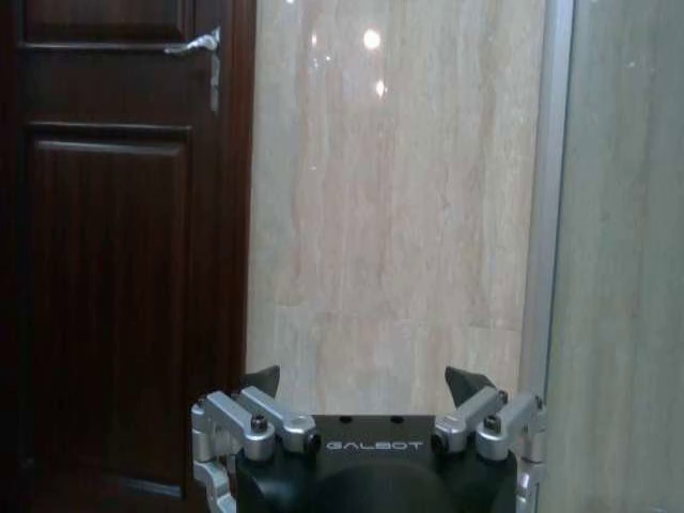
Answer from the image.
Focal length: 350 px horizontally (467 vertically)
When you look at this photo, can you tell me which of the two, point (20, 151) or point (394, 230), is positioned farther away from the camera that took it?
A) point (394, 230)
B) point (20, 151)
B
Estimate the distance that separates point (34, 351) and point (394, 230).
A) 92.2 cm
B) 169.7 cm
A
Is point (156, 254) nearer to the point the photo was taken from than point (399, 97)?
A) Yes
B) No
B
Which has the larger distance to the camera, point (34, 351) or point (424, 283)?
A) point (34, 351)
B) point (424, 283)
A
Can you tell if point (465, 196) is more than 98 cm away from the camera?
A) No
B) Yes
A
